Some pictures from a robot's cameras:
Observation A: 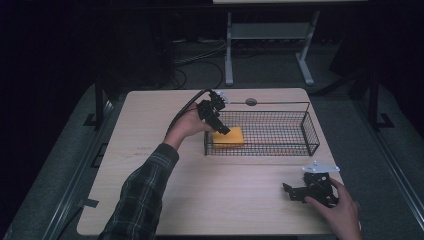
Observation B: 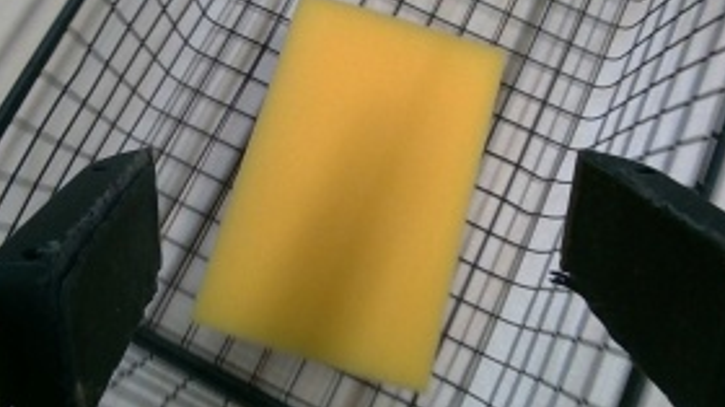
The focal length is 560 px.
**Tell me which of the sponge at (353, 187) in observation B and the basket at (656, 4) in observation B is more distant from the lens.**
the basket

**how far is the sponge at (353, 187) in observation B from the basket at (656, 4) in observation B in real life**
14.7 cm

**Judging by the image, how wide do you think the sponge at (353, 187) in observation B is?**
6.5 cm

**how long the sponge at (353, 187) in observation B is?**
10.0 cm

